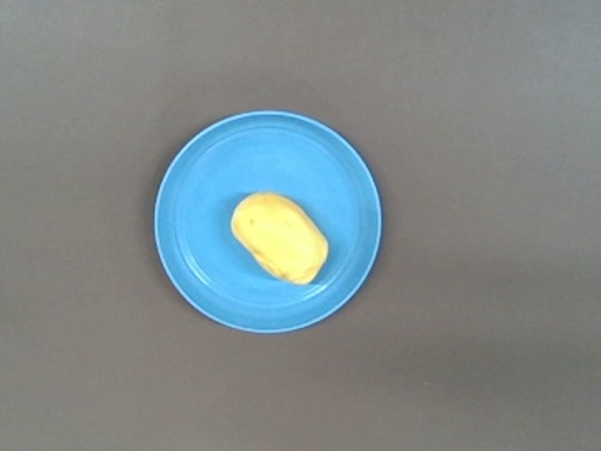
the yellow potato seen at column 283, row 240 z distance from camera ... 54.0 centimeters
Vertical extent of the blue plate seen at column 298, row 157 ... 1.9 centimeters
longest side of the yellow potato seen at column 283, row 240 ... 8.9 centimeters
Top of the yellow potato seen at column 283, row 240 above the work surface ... 4.8 centimeters
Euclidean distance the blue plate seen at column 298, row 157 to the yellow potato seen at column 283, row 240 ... 7.8 centimeters
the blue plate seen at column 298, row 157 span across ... 19.7 centimeters
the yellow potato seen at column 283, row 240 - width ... 5.8 centimeters
